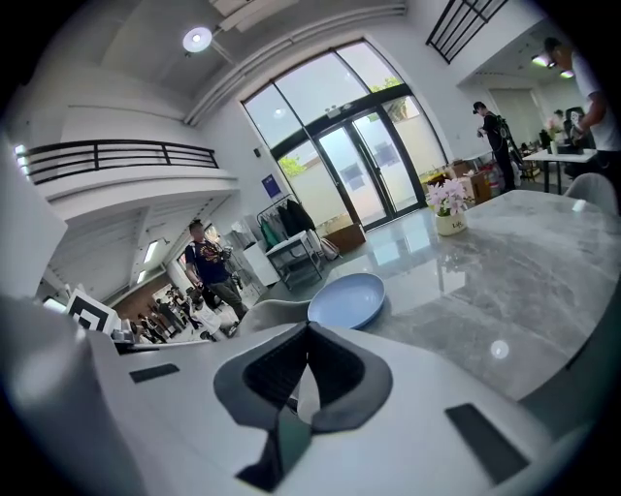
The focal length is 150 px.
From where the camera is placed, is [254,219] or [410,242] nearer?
[410,242]

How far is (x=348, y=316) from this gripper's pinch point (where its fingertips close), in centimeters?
33.5

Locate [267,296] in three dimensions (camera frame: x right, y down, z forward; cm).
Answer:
(-86.0, 92.2, 283.6)

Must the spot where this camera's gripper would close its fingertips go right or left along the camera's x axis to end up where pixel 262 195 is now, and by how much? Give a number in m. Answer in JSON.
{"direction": "left", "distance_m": 1.031}

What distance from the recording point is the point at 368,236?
287.7 centimetres

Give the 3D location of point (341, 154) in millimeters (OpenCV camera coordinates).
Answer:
(658, -2051, 2729)

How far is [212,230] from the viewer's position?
12.926 feet

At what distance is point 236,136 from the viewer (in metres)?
2.65

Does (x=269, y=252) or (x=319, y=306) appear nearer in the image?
(x=319, y=306)

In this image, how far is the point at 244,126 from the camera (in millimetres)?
2551

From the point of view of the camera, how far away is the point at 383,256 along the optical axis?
1.898 ft

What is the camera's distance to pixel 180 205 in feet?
8.37

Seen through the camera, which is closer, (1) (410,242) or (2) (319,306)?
(2) (319,306)

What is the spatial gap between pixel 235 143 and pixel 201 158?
843 mm

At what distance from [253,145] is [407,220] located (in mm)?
3569

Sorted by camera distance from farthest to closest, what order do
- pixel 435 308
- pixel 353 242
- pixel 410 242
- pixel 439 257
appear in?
pixel 353 242 > pixel 410 242 > pixel 439 257 > pixel 435 308

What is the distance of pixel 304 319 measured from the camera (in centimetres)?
67.5

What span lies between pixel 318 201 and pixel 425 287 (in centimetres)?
308.9

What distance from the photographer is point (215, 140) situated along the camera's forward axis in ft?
8.98

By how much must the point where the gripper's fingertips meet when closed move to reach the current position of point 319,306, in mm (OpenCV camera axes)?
(40, 134, 371)

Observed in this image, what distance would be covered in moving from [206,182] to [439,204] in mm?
3169

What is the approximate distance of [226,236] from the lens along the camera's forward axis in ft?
9.91

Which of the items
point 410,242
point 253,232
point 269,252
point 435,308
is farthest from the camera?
point 253,232

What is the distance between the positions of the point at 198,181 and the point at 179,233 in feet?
9.24

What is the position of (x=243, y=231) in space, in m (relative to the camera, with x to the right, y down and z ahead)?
(-1.496, -0.459, 3.103)

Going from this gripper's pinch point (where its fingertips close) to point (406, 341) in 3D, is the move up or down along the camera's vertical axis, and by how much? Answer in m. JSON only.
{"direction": "down", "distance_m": 0.129}

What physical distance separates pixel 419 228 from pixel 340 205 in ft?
5.44
